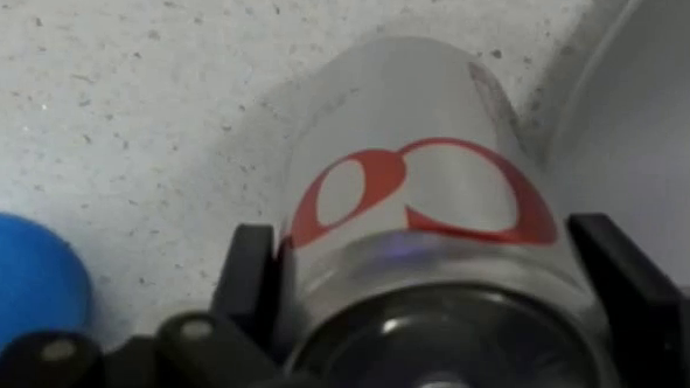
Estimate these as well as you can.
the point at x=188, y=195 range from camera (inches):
10.5
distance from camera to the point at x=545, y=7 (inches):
9.2
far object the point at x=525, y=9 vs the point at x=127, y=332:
point at x=127, y=332
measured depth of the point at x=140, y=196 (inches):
10.5
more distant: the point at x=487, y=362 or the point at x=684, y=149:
point at x=684, y=149
